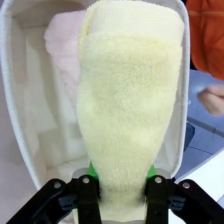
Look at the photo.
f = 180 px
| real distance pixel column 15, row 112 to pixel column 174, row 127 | 216 millimeters |
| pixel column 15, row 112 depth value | 141 millimeters |
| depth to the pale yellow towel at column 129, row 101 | 105 millimeters |
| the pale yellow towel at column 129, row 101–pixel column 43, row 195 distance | 76 millimeters |
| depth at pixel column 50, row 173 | 297 millimeters |
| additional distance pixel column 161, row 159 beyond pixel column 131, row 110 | 188 millimeters |
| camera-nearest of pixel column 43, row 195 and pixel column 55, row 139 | pixel column 43, row 195 |
